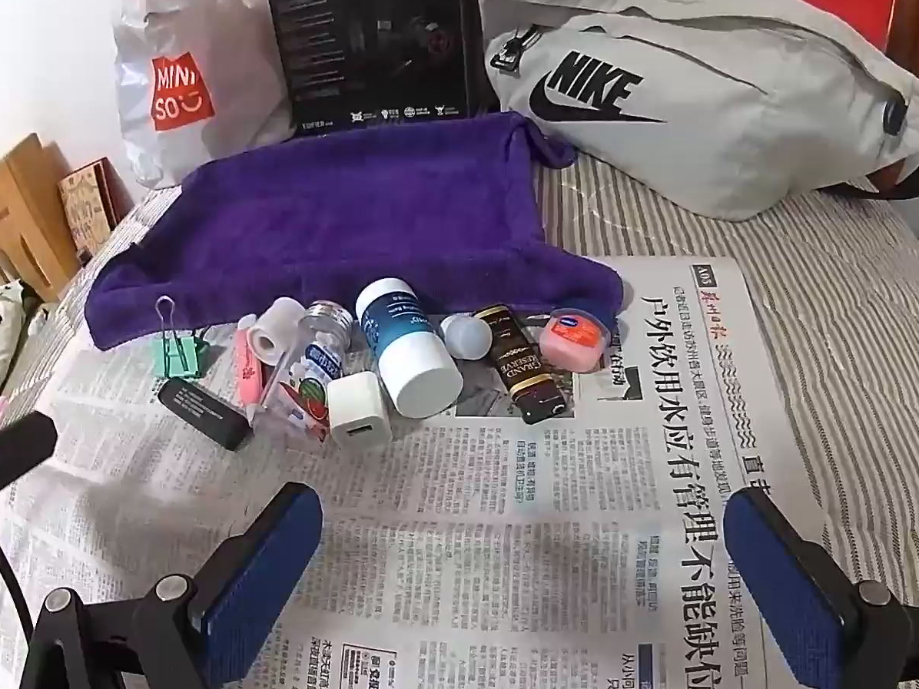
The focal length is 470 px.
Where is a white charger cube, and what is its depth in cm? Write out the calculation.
Position in the image: (353, 400)
Edge pixels: (347, 376), (365, 450)
Apparent size = √((365 − 347)² + (450 − 376)²) = 76 px
Physical size ≈ 3.7 cm
Distance = focal length × physical size ÷ apparent size = 470 × 3.7 ÷ 76 = 22.9 cm
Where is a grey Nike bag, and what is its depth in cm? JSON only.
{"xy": [677, 67], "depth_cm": 29.0}
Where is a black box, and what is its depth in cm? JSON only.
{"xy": [374, 11], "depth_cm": 36.9}
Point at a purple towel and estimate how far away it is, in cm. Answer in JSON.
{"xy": [434, 206], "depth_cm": 35.3}
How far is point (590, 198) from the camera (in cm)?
36.7
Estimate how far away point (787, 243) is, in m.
0.33
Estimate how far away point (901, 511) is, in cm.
18.3
